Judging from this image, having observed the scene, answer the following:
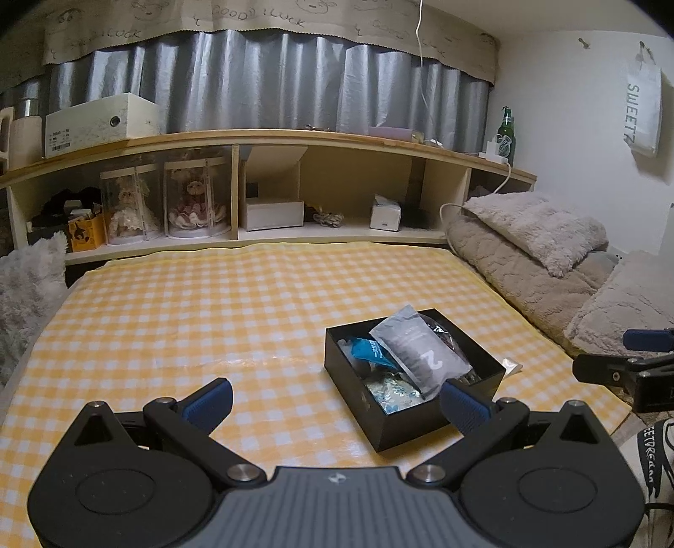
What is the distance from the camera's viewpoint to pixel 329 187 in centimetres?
102.6

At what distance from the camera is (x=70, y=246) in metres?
0.66

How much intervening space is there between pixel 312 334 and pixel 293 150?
55.6cm

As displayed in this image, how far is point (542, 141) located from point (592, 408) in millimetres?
1005

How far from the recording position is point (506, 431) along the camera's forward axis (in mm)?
72

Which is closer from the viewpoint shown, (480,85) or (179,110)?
(179,110)

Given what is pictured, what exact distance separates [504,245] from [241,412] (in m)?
0.78

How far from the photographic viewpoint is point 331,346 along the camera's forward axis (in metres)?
0.43

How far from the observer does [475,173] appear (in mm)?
1055

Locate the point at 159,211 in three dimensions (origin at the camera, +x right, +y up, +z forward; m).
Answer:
(-0.513, 0.279, 0.777)

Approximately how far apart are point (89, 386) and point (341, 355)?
14.52 inches

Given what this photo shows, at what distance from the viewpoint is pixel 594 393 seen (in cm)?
41.8

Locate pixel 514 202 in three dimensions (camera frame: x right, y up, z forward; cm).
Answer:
(51.0, 30.1, 76.1)

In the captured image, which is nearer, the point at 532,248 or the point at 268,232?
the point at 532,248

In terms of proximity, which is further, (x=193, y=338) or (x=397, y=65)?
(x=397, y=65)

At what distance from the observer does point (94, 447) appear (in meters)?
0.06

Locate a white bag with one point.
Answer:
[643, 111]

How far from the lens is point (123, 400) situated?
339 millimetres
